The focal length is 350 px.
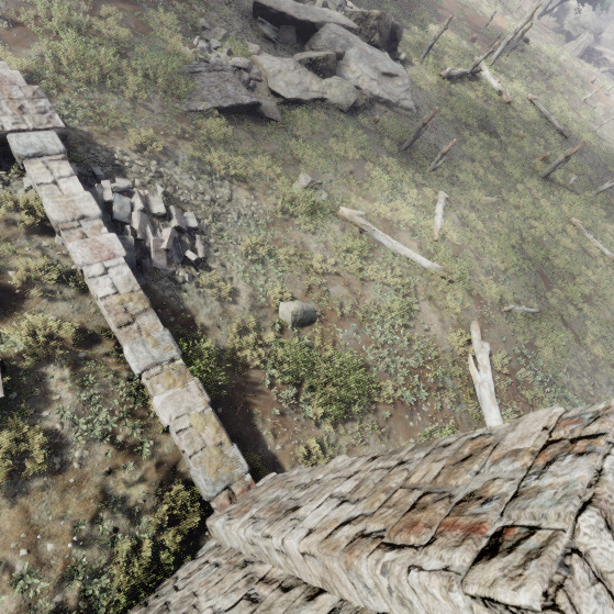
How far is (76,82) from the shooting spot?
1034 centimetres

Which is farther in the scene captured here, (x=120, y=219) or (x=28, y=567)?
(x=120, y=219)

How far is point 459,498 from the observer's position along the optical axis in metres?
1.84

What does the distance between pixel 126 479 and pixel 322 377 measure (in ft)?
14.8

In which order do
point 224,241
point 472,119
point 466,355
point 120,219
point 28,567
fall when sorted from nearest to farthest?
point 28,567, point 120,219, point 224,241, point 466,355, point 472,119

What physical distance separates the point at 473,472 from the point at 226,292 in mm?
7860

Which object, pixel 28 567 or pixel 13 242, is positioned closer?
pixel 28 567

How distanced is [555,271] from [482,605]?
70.0ft

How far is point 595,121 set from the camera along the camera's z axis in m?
38.7

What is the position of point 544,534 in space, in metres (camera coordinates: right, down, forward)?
(0.88, 0.85, 1.28)

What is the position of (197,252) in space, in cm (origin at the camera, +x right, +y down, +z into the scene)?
(-289, -143, 929)

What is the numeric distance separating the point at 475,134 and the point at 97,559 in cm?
2829

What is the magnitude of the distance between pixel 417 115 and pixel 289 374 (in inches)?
764

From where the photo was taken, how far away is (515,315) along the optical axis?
44.4 feet

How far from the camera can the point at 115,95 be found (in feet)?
35.1

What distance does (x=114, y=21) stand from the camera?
40.4 feet

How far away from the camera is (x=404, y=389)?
9609 mm

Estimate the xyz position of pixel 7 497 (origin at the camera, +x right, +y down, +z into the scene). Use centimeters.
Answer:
(-447, 284, 511)

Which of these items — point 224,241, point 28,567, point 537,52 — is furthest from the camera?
point 537,52

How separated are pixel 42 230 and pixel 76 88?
546cm

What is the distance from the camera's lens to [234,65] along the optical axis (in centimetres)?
1427

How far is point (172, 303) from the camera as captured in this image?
8088 millimetres

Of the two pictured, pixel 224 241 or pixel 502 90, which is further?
pixel 502 90
